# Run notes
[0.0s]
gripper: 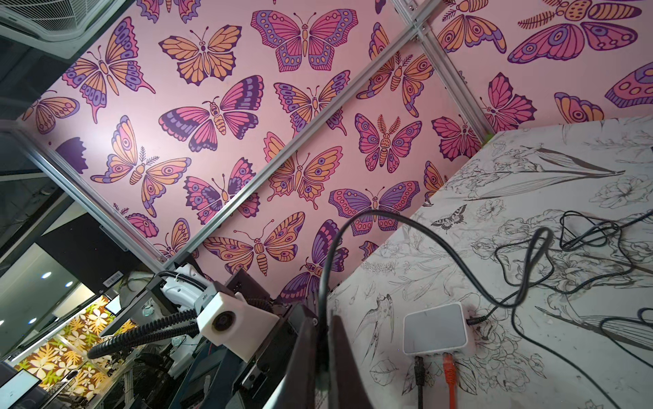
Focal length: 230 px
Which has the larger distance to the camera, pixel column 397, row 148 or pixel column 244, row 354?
pixel column 397, row 148
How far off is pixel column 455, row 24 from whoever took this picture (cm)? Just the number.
58.8
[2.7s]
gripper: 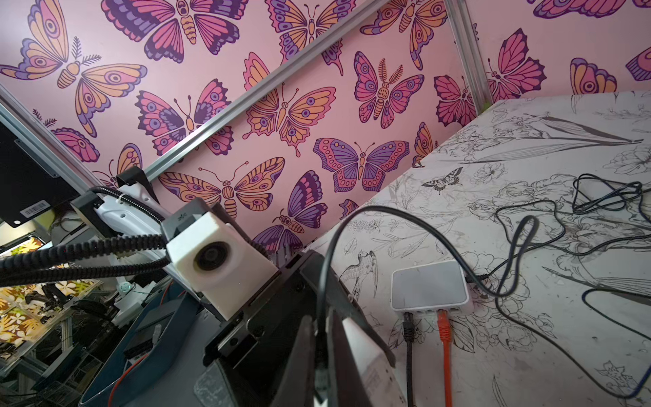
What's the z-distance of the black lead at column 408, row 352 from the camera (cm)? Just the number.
29.0
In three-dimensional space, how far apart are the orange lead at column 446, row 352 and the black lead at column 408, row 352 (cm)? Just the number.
4.3
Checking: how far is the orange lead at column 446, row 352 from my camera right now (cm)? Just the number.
27.0
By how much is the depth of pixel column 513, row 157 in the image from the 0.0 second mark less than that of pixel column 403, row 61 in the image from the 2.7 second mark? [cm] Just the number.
8.5
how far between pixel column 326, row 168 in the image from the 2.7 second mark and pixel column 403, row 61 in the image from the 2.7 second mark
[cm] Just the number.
34.7
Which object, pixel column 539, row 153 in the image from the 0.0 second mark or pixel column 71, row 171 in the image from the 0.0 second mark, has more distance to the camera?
pixel column 71, row 171 in the image from the 0.0 second mark
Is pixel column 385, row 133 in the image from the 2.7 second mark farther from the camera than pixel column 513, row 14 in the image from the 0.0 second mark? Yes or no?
Yes
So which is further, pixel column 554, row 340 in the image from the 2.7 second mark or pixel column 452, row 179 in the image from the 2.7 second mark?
pixel column 452, row 179 in the image from the 2.7 second mark
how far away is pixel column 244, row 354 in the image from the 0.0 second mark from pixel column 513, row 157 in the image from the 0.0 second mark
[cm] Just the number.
66.7
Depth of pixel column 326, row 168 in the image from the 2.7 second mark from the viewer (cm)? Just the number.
67.7
